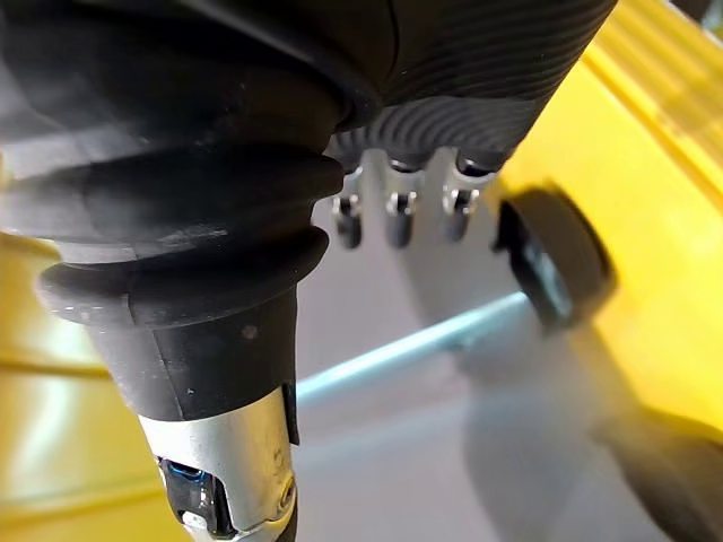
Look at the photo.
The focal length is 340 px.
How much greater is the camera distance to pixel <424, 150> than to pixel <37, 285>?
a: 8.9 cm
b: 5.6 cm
b
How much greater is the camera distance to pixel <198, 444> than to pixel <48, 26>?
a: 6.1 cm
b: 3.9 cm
b
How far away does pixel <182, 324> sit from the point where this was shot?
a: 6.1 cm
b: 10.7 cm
a
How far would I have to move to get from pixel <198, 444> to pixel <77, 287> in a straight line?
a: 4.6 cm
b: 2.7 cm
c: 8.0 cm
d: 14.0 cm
a
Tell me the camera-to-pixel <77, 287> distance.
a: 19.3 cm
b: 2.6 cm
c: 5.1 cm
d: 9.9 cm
c
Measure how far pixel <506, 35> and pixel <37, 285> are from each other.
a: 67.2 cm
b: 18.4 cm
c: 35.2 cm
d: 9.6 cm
d
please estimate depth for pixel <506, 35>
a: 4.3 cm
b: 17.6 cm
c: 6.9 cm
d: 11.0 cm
c
